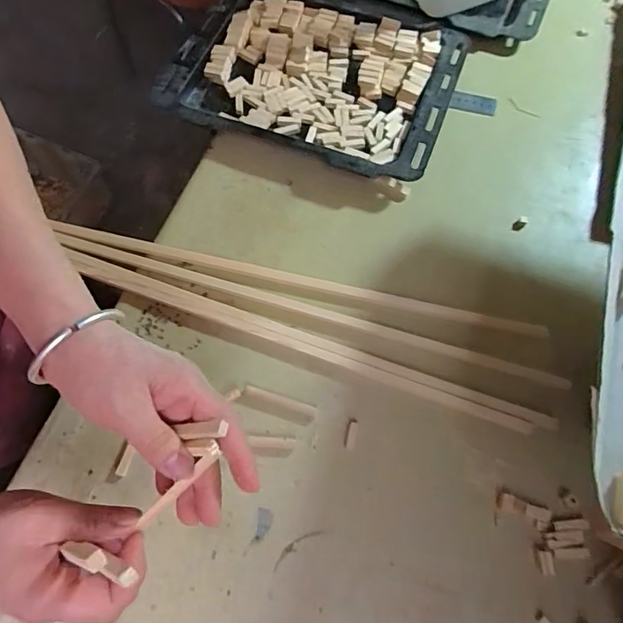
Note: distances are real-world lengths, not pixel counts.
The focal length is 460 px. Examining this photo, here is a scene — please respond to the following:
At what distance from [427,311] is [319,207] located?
180mm

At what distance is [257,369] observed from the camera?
48.3 cm

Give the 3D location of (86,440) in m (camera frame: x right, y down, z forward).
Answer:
(-0.225, 0.129, 0.460)

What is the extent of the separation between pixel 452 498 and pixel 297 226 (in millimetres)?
334

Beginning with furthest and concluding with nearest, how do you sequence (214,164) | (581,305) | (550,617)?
(214,164), (581,305), (550,617)

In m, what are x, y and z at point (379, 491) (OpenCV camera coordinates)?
(0.066, 0.175, 0.445)

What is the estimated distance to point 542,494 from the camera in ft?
1.426

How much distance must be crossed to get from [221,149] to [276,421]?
0.347 metres

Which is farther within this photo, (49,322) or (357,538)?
(357,538)

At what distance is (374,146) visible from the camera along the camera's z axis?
558 mm

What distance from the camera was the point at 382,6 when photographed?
2.063 feet

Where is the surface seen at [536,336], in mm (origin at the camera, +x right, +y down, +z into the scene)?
(235, 26, 479)

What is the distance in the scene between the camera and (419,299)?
0.502 meters

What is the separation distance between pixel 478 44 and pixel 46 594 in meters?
0.734

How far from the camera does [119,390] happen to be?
10.90 inches

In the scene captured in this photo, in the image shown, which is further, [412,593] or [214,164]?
[214,164]

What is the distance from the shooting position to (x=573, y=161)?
0.561m

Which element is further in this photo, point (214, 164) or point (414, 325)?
point (214, 164)

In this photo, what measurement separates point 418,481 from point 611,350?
0.212 metres

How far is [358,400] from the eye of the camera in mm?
471

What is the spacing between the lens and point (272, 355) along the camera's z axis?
19.21 inches

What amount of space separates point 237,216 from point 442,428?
0.334m

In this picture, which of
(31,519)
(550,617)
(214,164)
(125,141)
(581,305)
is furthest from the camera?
(125,141)
